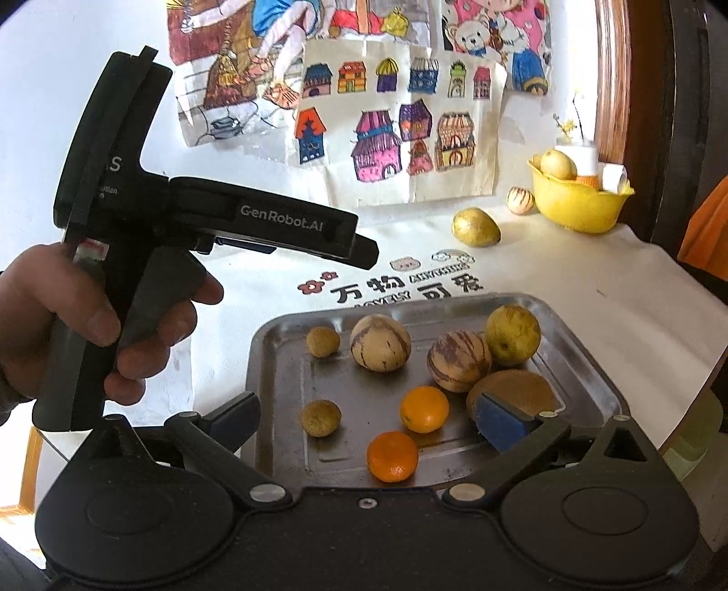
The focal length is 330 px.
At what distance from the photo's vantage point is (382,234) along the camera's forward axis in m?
0.513

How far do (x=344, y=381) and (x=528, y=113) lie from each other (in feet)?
1.957

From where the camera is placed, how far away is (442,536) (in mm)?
46

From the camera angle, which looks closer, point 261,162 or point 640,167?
point 261,162

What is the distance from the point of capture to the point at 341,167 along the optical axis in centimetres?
47.1

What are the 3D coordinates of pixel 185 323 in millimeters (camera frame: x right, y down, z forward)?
(-98, 5, 165)

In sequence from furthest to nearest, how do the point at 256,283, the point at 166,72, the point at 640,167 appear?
the point at 640,167
the point at 256,283
the point at 166,72

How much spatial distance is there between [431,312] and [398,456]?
17.5cm

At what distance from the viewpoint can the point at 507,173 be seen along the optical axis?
0.580 metres

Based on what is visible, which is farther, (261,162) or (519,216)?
(519,216)

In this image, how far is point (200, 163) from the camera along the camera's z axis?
395 mm

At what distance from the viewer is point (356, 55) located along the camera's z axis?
0.368 metres

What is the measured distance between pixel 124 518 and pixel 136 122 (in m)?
0.137

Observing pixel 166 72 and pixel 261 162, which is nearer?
pixel 166 72

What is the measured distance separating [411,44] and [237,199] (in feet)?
1.467

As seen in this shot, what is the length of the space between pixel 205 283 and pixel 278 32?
38.3 centimetres

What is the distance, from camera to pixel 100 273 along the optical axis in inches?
4.68

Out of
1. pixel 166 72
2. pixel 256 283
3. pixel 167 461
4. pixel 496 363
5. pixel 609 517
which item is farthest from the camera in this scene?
pixel 256 283

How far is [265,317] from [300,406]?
0.139m

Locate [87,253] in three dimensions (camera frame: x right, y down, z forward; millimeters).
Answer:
(-127, -27, 114)

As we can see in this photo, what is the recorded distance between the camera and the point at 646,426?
8.30 inches

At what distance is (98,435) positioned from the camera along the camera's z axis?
61mm

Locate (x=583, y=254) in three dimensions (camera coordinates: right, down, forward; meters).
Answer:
(0.336, -0.091, 0.447)
